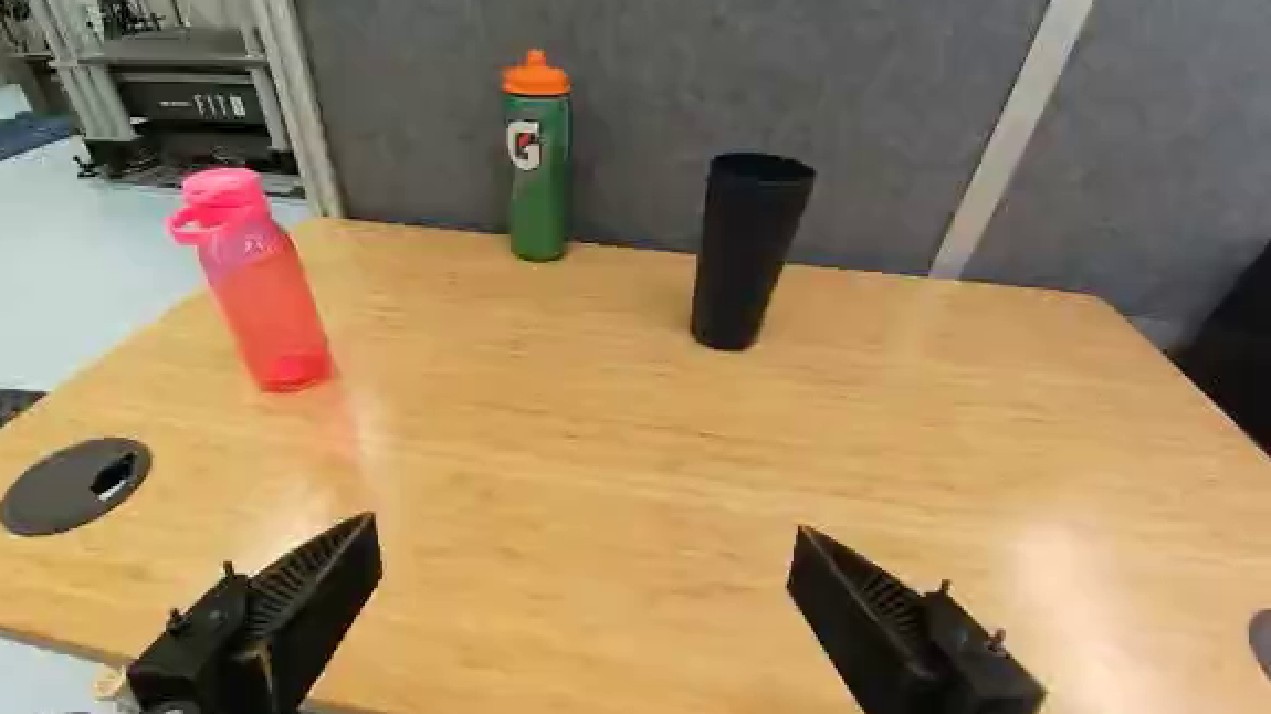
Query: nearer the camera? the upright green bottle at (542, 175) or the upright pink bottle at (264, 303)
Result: upright pink bottle
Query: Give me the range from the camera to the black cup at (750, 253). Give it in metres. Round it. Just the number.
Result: 0.46
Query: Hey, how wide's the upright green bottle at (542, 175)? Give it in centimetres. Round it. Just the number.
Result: 7
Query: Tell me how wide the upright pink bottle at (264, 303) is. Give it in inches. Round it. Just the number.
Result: 3
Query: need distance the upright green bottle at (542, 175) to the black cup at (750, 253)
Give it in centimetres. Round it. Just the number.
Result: 27
